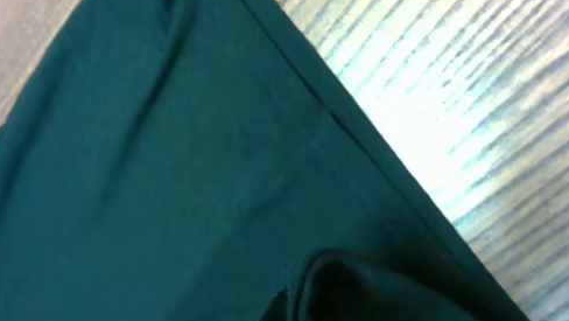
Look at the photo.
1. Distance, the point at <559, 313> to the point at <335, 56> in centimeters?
A string stretched from the point at <559, 313> to the point at <335, 56> would measure 14.6 centimeters.
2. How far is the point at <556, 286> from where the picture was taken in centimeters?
The distance between the lens and the point at <556, 286> is 14.1 centimeters.
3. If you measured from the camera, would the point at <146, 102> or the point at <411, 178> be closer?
Between the point at <146, 102> and the point at <411, 178>, the one closer to the camera is the point at <411, 178>.
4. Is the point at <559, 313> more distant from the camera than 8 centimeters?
Yes
